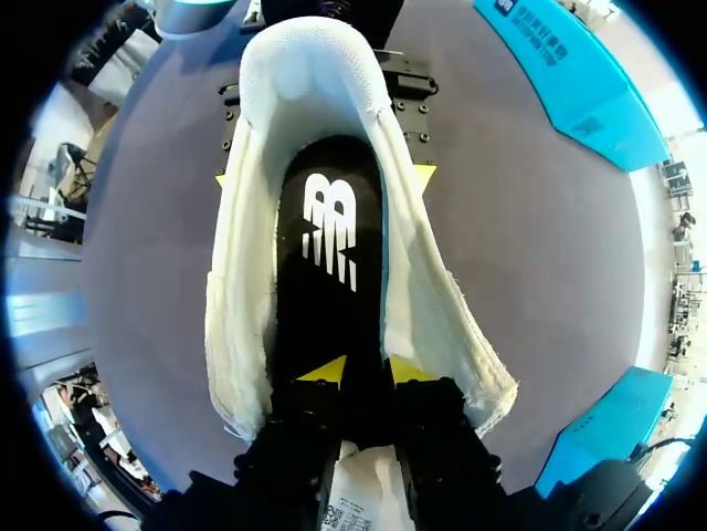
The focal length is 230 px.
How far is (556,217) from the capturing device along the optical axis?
0.177 meters

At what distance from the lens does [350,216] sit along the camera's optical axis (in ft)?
0.368

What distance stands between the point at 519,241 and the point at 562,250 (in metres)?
0.069

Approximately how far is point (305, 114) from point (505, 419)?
0.943 feet

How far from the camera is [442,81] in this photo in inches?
6.55

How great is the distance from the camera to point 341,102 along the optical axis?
75mm

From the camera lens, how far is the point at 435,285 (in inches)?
3.12

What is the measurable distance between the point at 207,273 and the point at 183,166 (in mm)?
105

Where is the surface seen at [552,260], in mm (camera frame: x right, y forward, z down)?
(180, 175, -11)

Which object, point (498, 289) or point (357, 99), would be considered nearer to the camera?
point (357, 99)

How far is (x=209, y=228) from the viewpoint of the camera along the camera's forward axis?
5.75 inches

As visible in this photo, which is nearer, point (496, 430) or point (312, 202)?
point (312, 202)

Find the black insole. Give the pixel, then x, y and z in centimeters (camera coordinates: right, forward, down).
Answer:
(331, 243), at (-1.8, 11.3, -1.4)

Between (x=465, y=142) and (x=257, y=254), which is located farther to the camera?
(x=465, y=142)

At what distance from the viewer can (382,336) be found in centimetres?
10.8

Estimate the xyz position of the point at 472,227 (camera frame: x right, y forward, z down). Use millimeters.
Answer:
(80, 166, -35)

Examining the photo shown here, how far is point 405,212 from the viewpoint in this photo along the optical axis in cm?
7.8

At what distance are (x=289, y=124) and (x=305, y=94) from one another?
0.062ft
